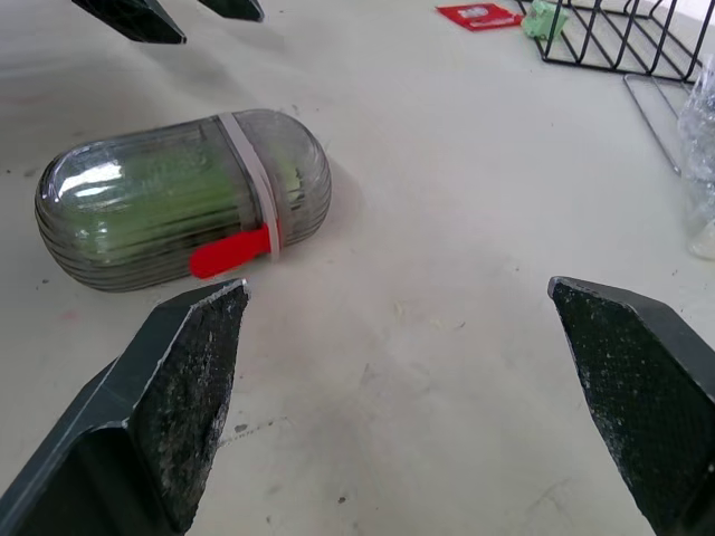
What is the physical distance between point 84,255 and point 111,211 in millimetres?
18

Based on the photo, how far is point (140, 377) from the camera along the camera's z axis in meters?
0.060

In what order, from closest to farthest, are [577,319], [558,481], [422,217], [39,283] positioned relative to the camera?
[577,319] < [558,481] < [39,283] < [422,217]

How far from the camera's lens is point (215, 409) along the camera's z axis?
0.263ft

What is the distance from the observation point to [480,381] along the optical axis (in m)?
0.153

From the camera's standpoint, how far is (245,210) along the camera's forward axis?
6.36 inches

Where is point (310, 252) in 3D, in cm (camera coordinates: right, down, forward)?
(-2.1, -0.7, 19.0)

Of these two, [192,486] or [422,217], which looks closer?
[192,486]

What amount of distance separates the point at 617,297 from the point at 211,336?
76 mm

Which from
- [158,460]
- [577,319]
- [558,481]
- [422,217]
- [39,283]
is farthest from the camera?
[422,217]

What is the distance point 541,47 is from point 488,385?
342 millimetres

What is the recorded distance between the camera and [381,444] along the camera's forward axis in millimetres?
135

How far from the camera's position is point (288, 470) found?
0.127m

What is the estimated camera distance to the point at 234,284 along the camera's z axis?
3.73 inches

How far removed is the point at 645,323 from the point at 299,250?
0.141 meters

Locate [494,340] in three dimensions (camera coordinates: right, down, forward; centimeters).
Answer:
(5.2, 2.7, 16.6)

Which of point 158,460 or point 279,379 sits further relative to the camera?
point 279,379

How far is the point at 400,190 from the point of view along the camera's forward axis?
0.228 metres

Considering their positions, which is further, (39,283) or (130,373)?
(39,283)

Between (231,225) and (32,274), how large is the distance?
0.083m

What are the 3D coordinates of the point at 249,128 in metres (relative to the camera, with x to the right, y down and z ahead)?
(-0.045, -0.057, 0.178)

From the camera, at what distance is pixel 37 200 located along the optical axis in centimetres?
15.4

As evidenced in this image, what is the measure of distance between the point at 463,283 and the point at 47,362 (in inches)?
6.14
